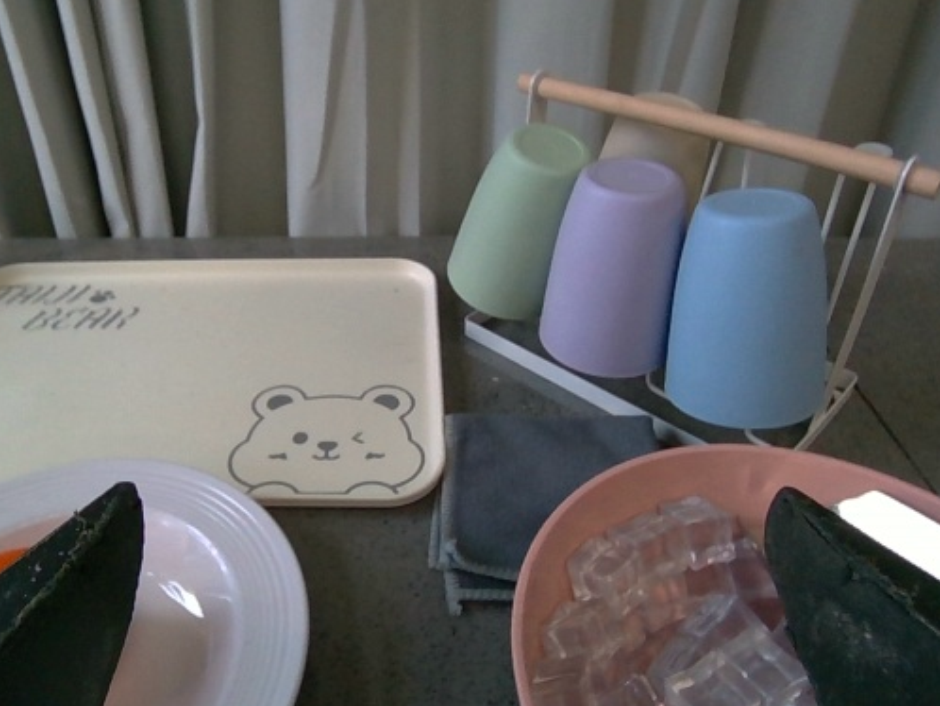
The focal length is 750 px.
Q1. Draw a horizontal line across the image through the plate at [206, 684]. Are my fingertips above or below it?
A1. above

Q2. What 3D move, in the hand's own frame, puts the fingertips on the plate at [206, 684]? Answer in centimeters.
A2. 8.8 to the left, then 21.8 down, then 12.7 forward

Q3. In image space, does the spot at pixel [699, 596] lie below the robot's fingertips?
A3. yes

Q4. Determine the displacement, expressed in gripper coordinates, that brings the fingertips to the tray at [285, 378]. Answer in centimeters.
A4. 8.2 to the left, then 21.1 down, then 35.6 forward

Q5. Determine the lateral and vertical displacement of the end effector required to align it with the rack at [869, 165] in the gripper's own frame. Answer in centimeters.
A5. 22.3 to the right, then 3.9 down

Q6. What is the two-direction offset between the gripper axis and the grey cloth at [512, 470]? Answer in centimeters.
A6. 5.8 to the right, then 20.3 down

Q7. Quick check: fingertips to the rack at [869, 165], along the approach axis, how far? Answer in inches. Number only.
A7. 11.1

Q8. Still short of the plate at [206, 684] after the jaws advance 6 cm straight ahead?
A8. yes

